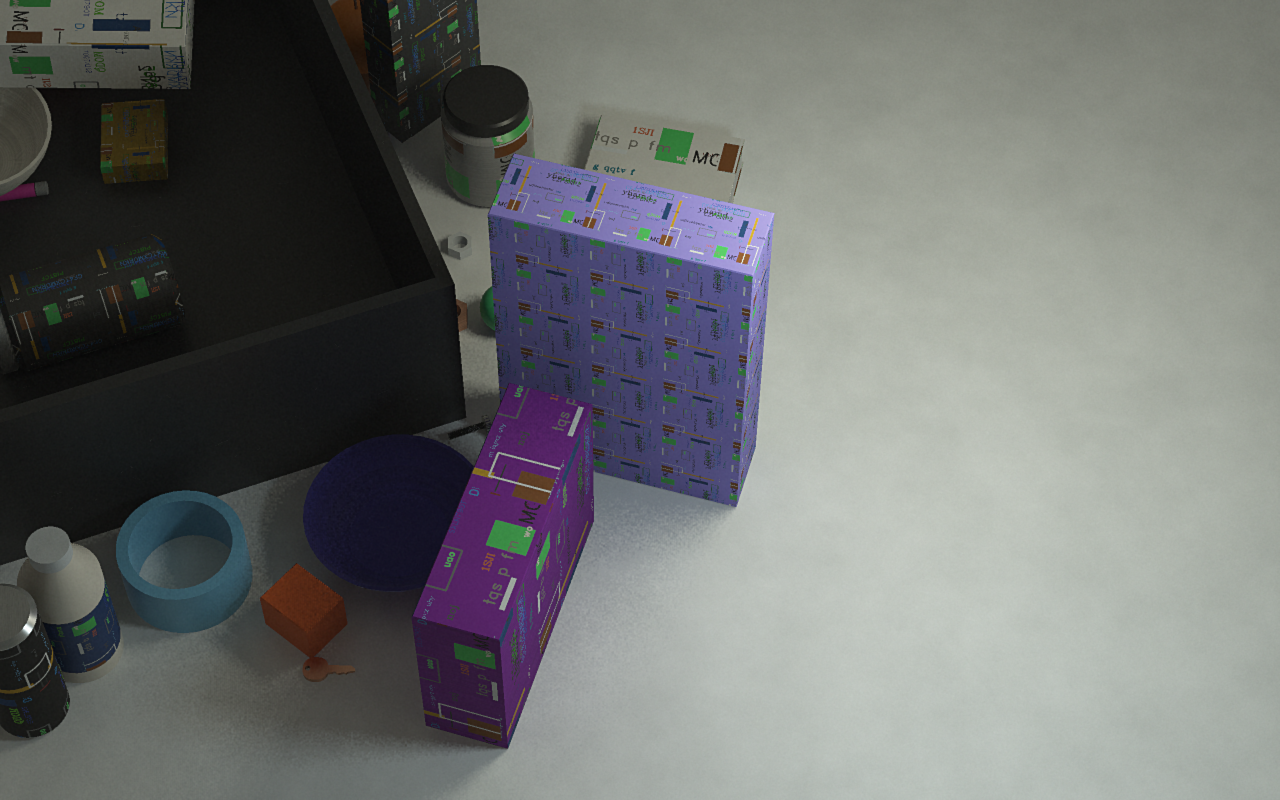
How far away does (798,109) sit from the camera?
7.071ft

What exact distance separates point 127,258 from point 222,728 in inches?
15.28

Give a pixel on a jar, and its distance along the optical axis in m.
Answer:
(484, 130), 2.010 m

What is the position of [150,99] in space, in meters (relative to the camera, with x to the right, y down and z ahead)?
(-0.418, -0.257, 2.153)

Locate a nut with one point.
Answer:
[460,240]

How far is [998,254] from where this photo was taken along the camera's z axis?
2.066m

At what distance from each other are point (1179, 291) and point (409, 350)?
63.5 cm

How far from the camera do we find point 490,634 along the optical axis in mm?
1678

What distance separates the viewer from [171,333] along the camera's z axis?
201.0 centimetres

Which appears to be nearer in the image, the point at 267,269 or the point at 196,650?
the point at 196,650

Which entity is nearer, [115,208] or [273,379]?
[273,379]

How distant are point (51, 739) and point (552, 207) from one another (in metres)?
0.527

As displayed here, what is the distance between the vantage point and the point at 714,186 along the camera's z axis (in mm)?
2066

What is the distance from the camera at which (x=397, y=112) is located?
2.100 metres

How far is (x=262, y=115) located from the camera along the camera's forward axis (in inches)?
84.38

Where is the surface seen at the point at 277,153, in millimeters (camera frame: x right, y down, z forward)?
(-305, -207, 2119)

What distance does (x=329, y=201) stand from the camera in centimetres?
208.9

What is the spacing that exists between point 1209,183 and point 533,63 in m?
0.584

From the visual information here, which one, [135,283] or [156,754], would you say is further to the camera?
[135,283]
